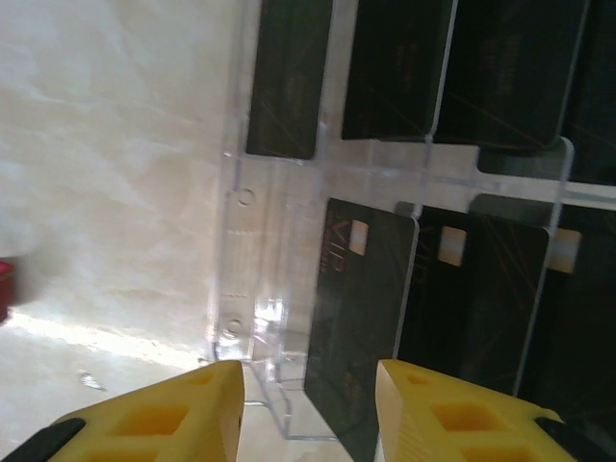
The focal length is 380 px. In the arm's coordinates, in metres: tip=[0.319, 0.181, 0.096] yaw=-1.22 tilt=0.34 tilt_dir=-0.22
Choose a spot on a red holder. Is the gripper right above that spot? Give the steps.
Red holder: at (5, 289)
Spot straight below the gripper: (273, 278)
Error right in the picture ≈ -0.109 m
Error up in the picture ≈ 0.004 m
Picture right, in the arm's axes = (cos(yaw), sin(yaw)) = (cos(-1.22), sin(-1.22)) = (0.344, -0.939)
Picture up, in the arm's axes = (-sin(yaw), cos(yaw)) = (0.939, 0.344)
Move = error right × picture right + error up × picture up = -0.109 × (0.344, -0.939) + 0.004 × (0.939, 0.344) = (-0.034, 0.104) m
New position = tip + move = (0.319, 0.181) + (-0.034, 0.104) = (0.285, 0.285) m
Distance to move = √((-0.034)² + 0.104²) = 0.109 m
Lined up (within 0.02 m)? 0.109 ≥ 0.02, so no
